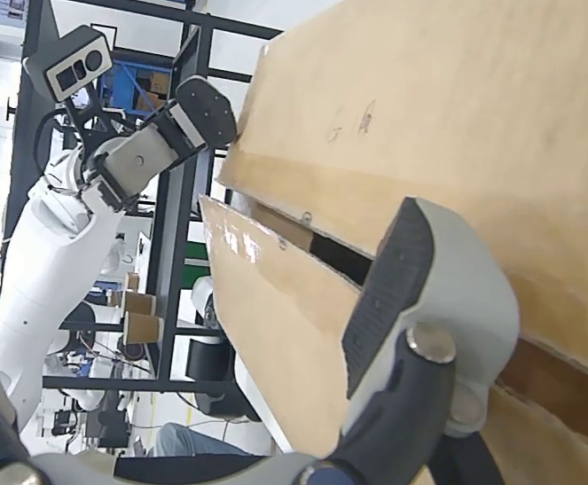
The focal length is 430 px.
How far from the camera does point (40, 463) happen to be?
57 millimetres

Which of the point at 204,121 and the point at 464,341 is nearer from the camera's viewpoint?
the point at 464,341

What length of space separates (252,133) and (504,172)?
0.218 metres

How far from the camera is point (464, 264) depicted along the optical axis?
94 millimetres

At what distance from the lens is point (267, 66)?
0.324 metres

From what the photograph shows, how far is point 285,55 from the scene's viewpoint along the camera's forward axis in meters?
0.295

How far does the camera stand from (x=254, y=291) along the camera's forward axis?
0.267 metres

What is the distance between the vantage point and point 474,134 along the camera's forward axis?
0.141 meters

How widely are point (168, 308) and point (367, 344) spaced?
2.765 feet

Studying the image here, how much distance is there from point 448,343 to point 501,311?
14 mm

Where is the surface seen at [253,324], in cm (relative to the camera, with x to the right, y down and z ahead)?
(-2.7, 5.4, 27.2)

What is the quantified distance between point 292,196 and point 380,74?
3.04 inches

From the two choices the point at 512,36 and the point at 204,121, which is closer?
the point at 512,36

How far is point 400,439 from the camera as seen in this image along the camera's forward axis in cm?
7.4

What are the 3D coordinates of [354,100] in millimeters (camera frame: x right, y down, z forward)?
(27, -63, 206)

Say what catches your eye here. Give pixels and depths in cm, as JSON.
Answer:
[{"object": "box", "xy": [525, 91], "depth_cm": 12.7}]

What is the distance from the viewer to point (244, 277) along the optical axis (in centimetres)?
28.6
